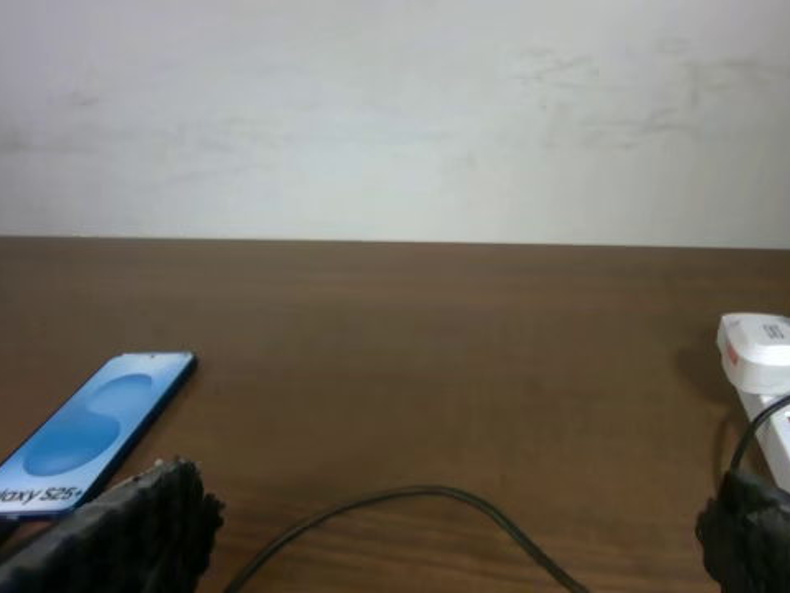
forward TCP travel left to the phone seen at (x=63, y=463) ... 18.5 centimetres
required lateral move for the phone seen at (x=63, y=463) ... Left
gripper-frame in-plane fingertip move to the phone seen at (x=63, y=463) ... 25.3 centimetres left, 16.4 centimetres down
